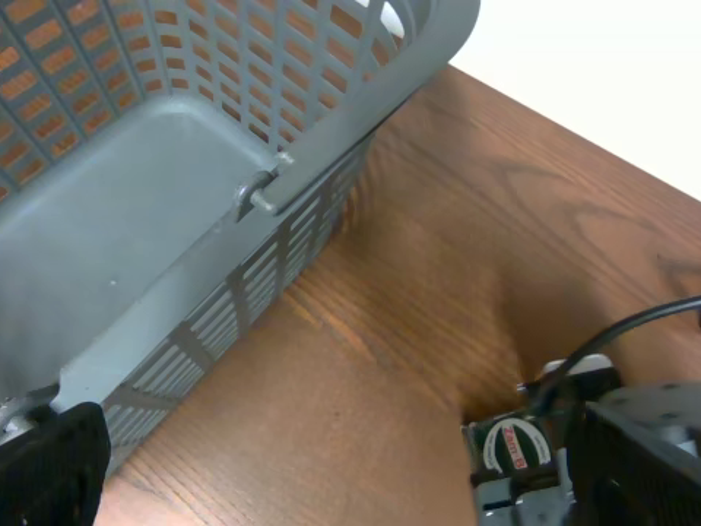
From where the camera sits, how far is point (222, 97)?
0.452m

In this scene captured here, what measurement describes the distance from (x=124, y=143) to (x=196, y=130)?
0.071 m

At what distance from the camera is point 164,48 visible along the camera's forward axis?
42.6 centimetres

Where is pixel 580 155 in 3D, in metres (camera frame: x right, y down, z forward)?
(0.256, -0.120, 0.535)

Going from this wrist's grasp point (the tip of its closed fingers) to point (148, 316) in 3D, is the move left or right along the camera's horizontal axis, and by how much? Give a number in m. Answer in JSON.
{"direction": "left", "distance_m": 0.062}

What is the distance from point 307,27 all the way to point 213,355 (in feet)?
0.799

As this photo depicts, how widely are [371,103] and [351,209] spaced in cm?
28.4

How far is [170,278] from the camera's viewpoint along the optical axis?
15.8cm

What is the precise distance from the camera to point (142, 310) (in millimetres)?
153

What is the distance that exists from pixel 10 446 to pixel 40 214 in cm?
42.9

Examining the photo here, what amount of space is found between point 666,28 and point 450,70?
0.213 metres

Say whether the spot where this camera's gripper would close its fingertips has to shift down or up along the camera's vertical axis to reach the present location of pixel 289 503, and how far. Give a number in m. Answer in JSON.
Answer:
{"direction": "down", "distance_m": 0.156}

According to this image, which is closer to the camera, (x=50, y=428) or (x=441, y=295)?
(x=50, y=428)

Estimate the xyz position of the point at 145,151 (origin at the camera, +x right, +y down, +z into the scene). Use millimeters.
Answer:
(-204, -111, 464)

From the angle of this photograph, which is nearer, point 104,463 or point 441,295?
point 104,463

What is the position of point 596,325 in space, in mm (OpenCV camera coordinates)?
(235, 59, 460)

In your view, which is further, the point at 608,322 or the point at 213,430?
the point at 608,322

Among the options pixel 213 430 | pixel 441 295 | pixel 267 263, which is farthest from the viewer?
pixel 441 295

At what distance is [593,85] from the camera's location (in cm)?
49.5

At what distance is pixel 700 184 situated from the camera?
1.698 feet

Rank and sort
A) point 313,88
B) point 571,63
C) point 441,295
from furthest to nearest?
point 571,63 > point 441,295 > point 313,88

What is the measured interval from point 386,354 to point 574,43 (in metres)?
0.356

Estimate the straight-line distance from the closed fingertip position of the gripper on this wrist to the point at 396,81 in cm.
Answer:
15.1

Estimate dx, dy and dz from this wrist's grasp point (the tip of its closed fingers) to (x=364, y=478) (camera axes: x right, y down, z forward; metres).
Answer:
(0.015, 0.141, 0.290)

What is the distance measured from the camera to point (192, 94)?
18.84 inches

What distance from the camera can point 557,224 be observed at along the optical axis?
1.633 ft

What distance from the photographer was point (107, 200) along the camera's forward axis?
44.0cm
